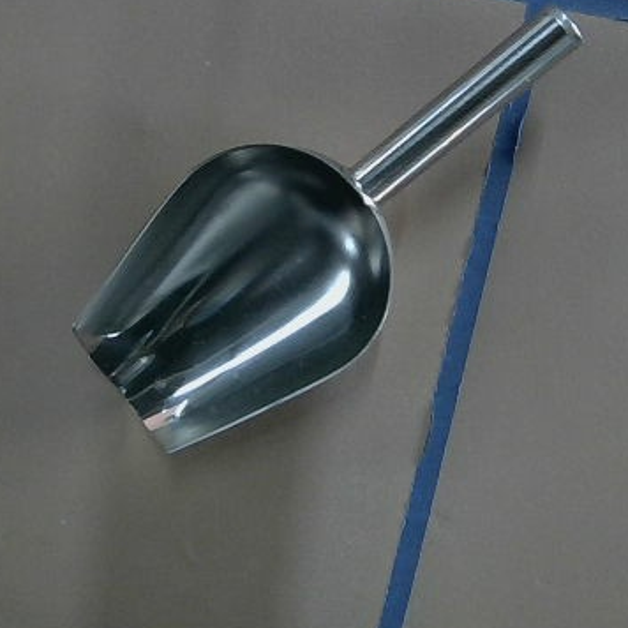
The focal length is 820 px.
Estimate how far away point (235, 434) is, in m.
0.364
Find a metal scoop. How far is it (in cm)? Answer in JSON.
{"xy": [253, 288], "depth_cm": 33.0}
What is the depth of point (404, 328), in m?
0.353
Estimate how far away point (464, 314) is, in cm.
35.0
